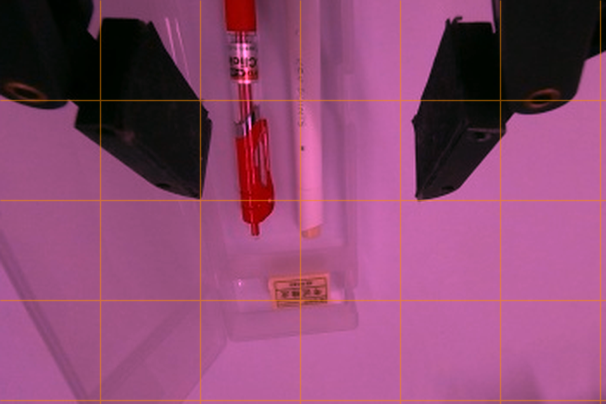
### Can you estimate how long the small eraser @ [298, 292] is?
Around 32 millimetres long.

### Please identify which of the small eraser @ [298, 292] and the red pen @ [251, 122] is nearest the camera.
The closer one is the red pen.

